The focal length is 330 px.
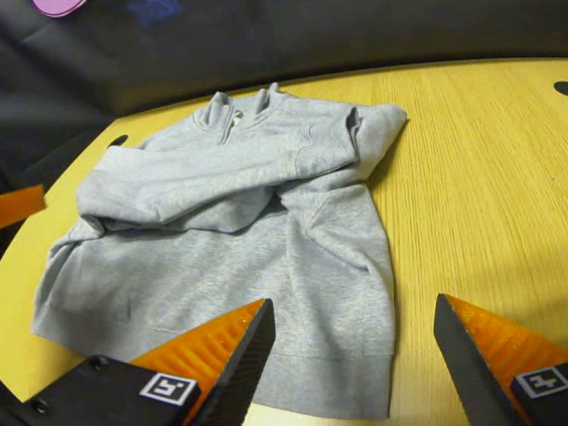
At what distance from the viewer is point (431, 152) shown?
1.070 ft

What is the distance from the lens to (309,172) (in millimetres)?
287

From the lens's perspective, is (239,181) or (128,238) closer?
(239,181)

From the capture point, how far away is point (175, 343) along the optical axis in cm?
11.3

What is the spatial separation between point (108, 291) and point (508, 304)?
38.1 centimetres

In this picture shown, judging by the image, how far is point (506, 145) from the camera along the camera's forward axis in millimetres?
291

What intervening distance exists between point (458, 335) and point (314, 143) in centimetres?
26.3

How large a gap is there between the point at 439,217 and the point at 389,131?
0.435ft

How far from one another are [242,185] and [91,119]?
0.670m

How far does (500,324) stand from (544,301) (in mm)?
129

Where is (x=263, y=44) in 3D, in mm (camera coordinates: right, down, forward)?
(-52, -339, 510)

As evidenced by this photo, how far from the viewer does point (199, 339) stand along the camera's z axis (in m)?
0.118

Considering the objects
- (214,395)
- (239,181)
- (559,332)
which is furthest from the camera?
(239,181)

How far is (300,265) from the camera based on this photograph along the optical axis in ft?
0.871

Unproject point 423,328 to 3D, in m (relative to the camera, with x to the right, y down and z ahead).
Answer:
(0.095, 0.099, 0.204)

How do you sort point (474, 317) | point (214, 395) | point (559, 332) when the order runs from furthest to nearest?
point (559, 332)
point (474, 317)
point (214, 395)

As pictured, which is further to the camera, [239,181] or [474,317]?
[239,181]

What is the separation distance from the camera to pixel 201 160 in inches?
16.48

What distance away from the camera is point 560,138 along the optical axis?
0.265 metres

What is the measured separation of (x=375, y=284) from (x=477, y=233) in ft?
0.344

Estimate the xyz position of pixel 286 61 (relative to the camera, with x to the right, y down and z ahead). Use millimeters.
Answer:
(-6, -313, 536)

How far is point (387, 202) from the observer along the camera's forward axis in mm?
299

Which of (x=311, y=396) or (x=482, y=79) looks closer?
(x=311, y=396)
